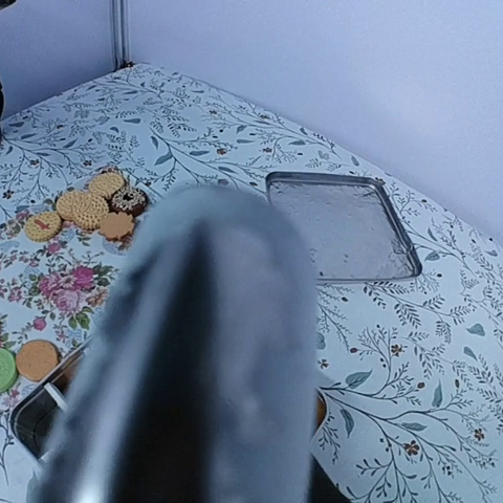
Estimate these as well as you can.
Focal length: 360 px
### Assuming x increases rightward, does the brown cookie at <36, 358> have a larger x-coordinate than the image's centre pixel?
no

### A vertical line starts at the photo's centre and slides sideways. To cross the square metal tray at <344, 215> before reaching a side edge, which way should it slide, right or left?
right

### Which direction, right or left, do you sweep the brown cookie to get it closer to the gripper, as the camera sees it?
right

